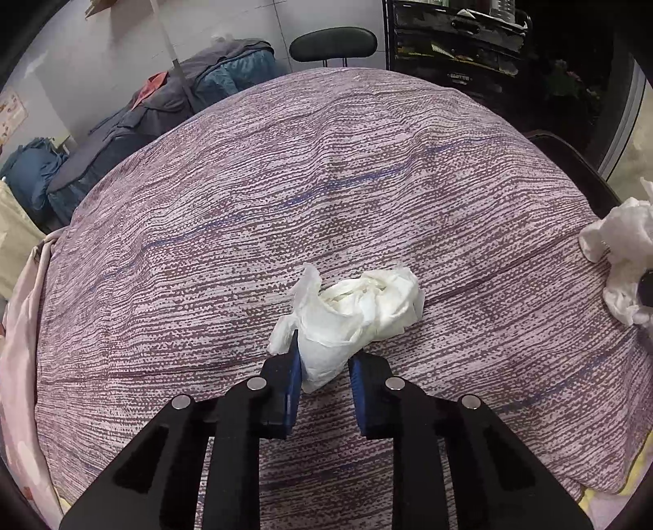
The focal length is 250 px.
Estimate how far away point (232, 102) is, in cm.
21.2
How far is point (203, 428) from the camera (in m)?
0.062
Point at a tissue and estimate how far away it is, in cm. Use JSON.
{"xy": [336, 321], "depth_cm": 9.6}
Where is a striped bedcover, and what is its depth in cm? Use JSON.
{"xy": [347, 172], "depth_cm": 14.2}
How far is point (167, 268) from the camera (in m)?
0.134
